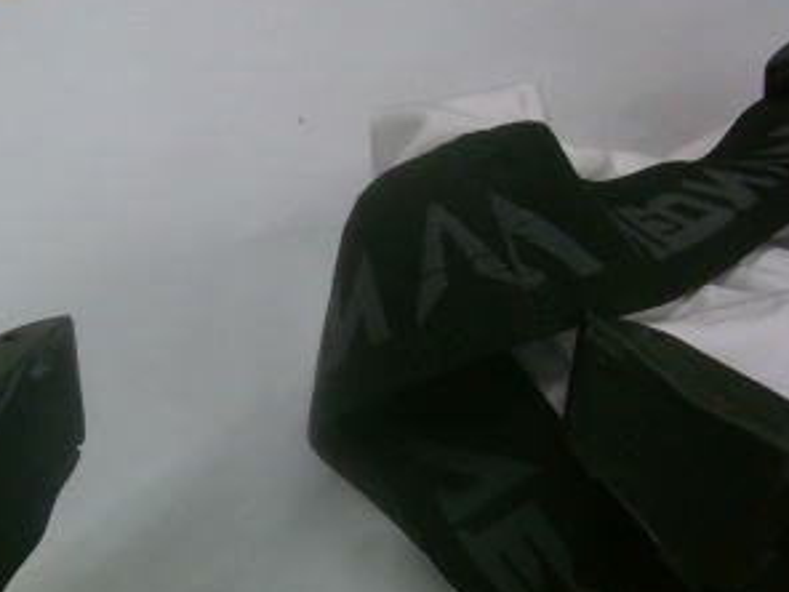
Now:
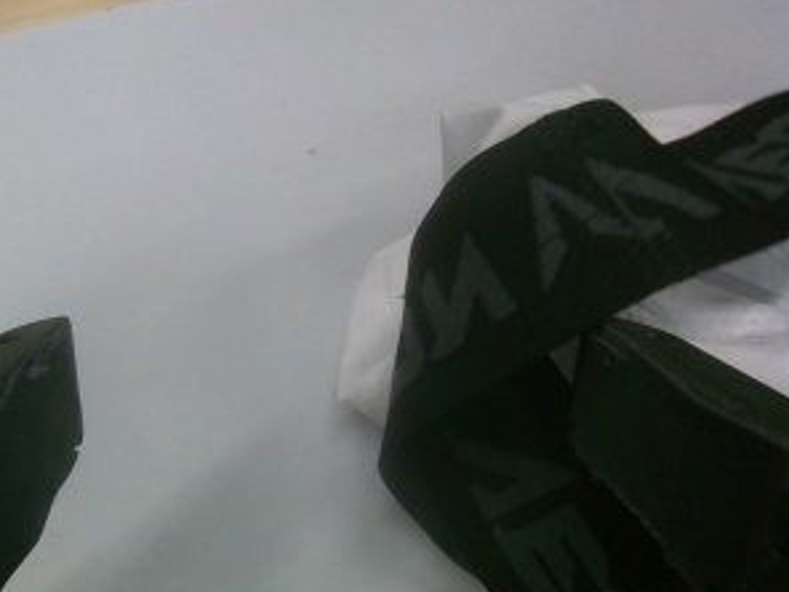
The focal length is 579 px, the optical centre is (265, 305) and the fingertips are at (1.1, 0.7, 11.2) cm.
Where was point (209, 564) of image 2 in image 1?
[186, 557]
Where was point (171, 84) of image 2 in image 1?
[157, 56]
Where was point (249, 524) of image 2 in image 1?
[227, 516]
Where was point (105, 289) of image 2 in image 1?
[90, 276]
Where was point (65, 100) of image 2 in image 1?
[53, 70]
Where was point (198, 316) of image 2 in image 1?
[182, 303]
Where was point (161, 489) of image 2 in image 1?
[141, 480]
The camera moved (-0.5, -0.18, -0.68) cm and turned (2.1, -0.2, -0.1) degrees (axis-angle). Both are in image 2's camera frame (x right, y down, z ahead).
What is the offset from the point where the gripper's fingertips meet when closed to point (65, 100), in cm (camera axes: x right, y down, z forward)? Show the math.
Same point in image 1: (53, 70)
Lens distortion: small
Corrected for the turn = (53, 70) rotated by (-2.1, 0.2, 0.1) degrees = (59, 94)
Shift in x = 59 − 65 = -6 px, too small to triangulate
Depth ≈ 23.4 cm
Right of the camera = (x − centre x) × depth / focal length = (65 − 265) × 23.4 / 579 = -8.1 cm
Down from the camera = (y − centre y) × depth / focal length = (100 − 305) × 23.4 / 579 = -8.3 cm
Offset = (right, down, depth) − fingertips = (-8.1, -8.3, 23.4) − (1.1, 0.7, 11.2) = (-9.2, -9.0, 12.2) cm
Is that point where the fingertips would close? no
